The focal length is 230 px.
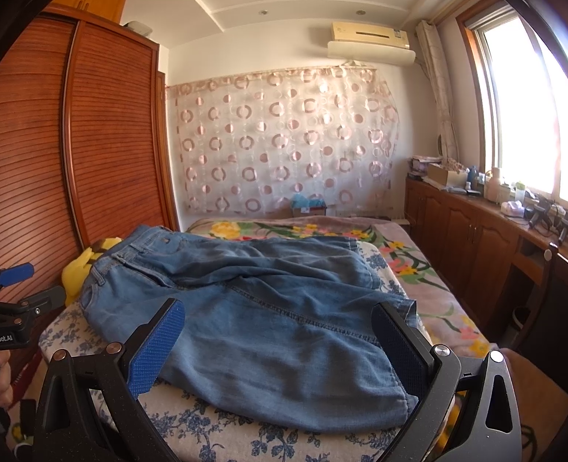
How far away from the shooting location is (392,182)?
206.8 centimetres

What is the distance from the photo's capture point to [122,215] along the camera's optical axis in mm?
964

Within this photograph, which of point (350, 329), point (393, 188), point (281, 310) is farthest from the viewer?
point (393, 188)

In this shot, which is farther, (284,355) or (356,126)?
(356,126)

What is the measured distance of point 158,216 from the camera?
4.294 ft

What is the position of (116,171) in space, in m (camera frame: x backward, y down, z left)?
(-0.892, -0.309, 0.856)

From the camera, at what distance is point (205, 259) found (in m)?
0.457

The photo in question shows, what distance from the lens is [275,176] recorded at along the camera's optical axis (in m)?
2.170

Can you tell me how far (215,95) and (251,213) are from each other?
1310 millimetres

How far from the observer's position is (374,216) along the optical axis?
2178 mm

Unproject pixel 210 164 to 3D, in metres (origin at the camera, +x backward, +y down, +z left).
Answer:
(-2.168, -0.683, 0.754)

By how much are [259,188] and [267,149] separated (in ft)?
1.320

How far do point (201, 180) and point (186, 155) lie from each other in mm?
332

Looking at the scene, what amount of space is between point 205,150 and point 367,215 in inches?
70.03

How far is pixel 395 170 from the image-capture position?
202.7cm

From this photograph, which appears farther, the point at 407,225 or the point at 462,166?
the point at 407,225

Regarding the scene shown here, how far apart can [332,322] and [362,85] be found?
7.323ft

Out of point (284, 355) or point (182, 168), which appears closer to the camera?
point (284, 355)

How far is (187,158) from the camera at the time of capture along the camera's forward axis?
215.9cm

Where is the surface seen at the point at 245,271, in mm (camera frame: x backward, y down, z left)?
(-386, 71, 67)

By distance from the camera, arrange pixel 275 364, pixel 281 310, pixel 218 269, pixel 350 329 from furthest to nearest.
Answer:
pixel 218 269, pixel 281 310, pixel 350 329, pixel 275 364

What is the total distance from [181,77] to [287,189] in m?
1.747

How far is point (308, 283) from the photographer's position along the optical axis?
0.366 metres
